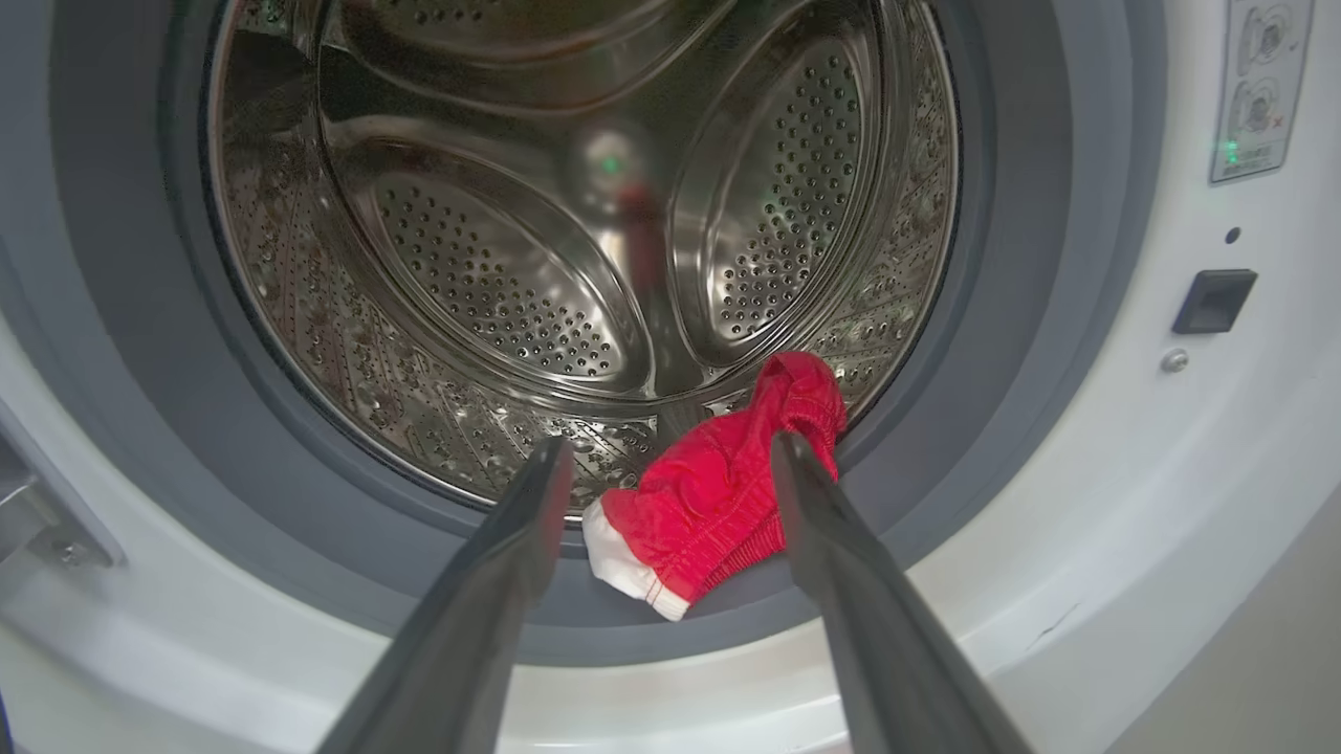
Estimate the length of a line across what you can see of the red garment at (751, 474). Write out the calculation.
Real size ≈ 15.0 cm
Endpoints: (612, 587), (842, 401)
Size in pixels = √((842 - 612)² + (587 - 401)²) = 296 px
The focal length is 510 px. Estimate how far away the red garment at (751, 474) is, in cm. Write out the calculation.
Distance from the camera = focal length · real size / size in pixels = 510 · 15.0 / 296 = 25.8 cm
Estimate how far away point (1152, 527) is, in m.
0.20
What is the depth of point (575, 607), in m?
0.25
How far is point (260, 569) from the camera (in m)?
0.19
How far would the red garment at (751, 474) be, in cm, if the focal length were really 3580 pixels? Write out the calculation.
Distance from the camera = focal length · real size / size in pixels = 3580 · 15.0 / 296 = 181.4 cm
